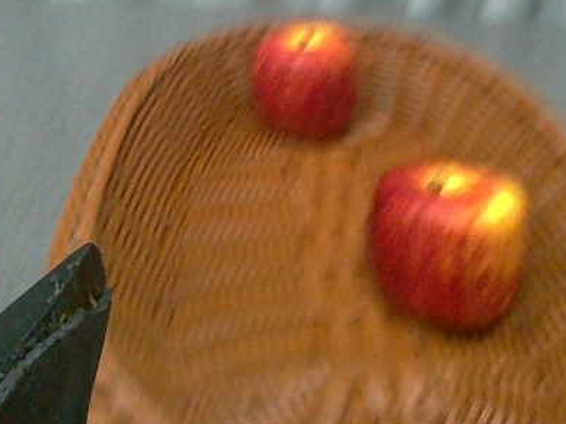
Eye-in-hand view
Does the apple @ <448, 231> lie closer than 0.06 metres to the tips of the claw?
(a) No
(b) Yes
a

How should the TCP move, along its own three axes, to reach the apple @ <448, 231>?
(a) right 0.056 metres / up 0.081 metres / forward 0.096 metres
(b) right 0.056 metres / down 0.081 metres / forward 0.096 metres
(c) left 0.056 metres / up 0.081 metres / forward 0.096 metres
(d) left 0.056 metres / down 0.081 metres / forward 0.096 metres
b

